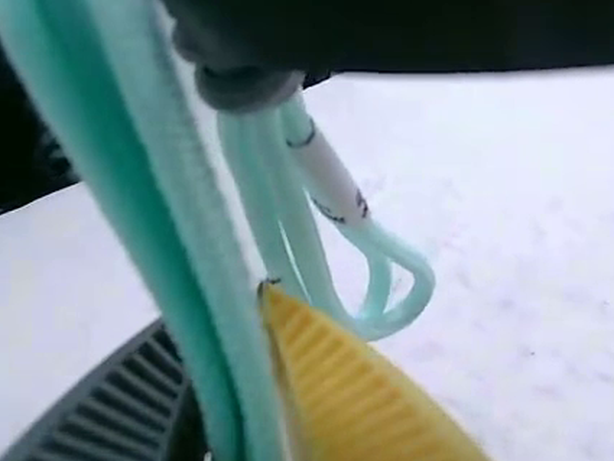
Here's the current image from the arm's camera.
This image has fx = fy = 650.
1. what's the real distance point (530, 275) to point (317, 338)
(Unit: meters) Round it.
0.24
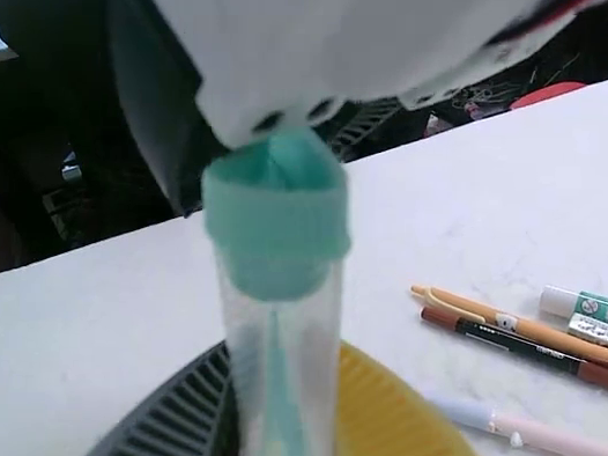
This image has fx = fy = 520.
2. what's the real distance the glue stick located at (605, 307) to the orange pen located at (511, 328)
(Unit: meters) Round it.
0.06
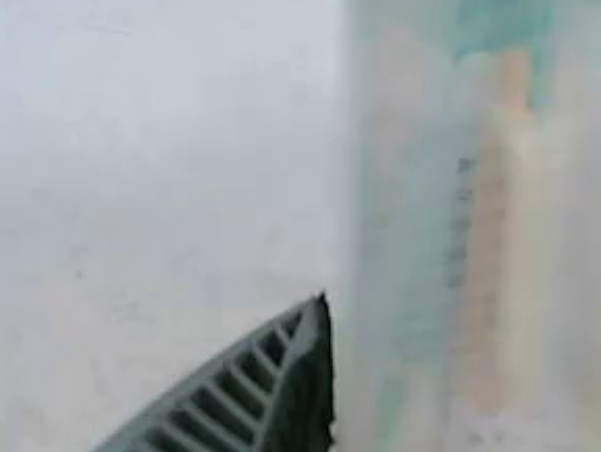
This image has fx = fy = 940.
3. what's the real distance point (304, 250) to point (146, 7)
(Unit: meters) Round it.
0.14
